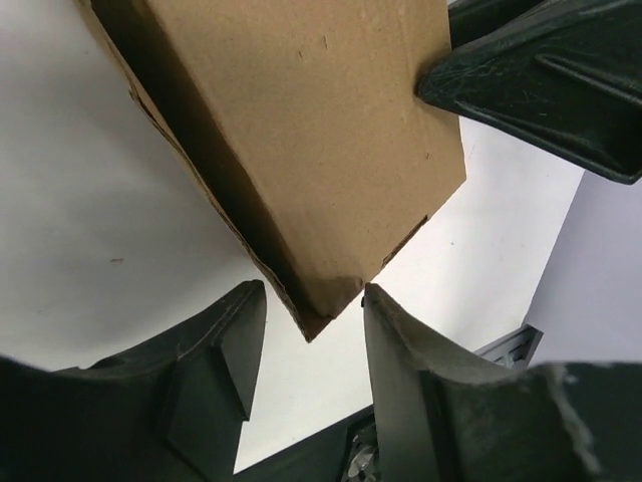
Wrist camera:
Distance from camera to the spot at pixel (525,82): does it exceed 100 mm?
yes
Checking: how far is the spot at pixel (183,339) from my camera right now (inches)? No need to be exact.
3 in
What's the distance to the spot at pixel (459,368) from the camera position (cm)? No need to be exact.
7 cm
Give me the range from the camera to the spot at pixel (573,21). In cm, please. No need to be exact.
11 cm
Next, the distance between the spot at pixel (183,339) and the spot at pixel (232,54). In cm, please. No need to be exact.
6 cm
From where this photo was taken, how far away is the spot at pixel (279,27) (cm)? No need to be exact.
9 cm
